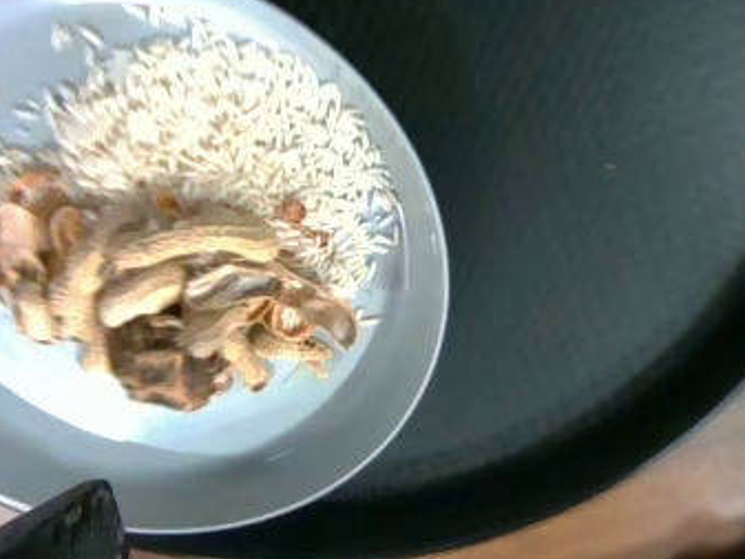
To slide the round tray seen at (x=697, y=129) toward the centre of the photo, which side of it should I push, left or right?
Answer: right
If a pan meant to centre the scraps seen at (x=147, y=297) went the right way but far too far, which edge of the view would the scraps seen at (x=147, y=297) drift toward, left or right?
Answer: right
